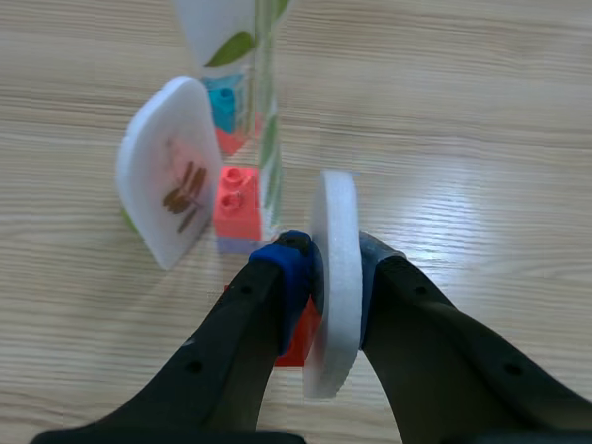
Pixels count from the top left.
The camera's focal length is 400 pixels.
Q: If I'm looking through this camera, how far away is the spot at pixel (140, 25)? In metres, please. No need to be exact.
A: Roughly 0.32 m.
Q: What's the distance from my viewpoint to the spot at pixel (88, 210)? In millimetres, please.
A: About 233 mm.
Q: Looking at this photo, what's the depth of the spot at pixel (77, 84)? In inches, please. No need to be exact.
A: The camera is 11 in from the spot at pixel (77, 84).
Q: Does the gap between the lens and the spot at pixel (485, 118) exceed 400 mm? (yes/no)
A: No.
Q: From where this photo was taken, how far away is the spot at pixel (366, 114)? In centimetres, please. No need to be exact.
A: 29 cm, roughly.
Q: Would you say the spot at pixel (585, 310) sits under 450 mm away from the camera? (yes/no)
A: Yes.
